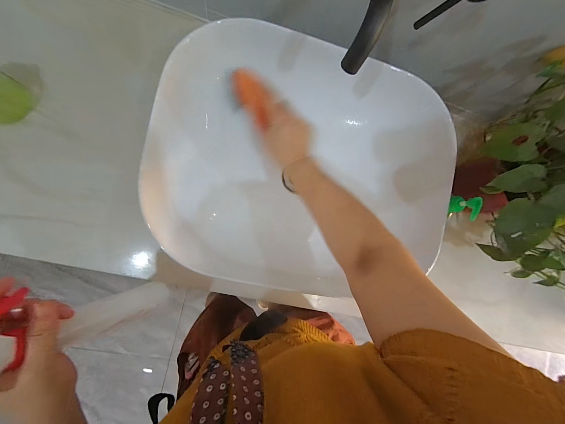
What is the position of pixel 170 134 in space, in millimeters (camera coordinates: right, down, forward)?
(-170, -117, 361)

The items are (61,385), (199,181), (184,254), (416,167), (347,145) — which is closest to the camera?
(61,385)

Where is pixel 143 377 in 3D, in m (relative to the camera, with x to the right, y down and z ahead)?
(-0.664, 0.788, 1.137)

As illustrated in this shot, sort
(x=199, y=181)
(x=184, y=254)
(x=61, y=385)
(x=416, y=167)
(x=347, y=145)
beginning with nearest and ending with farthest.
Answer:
(x=61, y=385)
(x=184, y=254)
(x=199, y=181)
(x=416, y=167)
(x=347, y=145)

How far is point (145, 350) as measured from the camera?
1.172m

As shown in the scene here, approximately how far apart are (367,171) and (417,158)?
0.094 metres

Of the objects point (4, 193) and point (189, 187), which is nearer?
point (189, 187)

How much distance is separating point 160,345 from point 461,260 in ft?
4.326

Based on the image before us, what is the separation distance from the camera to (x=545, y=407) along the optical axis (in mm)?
129

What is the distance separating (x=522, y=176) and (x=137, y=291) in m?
0.602

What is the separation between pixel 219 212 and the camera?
1.408 ft

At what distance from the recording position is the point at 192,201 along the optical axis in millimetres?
399

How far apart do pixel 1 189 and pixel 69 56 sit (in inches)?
10.77

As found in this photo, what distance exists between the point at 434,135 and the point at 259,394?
46.9 cm

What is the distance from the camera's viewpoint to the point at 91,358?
1.125m

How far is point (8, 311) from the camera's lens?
20.7 cm

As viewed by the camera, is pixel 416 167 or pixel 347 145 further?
pixel 347 145

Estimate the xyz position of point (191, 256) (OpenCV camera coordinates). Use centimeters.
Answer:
(-14.4, 7.1, 37.8)

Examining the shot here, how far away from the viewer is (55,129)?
442 millimetres

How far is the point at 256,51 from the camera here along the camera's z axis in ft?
1.308

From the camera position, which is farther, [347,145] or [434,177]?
[347,145]

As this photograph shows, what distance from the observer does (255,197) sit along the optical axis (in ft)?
1.521

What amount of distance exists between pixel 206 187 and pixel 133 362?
3.931 feet
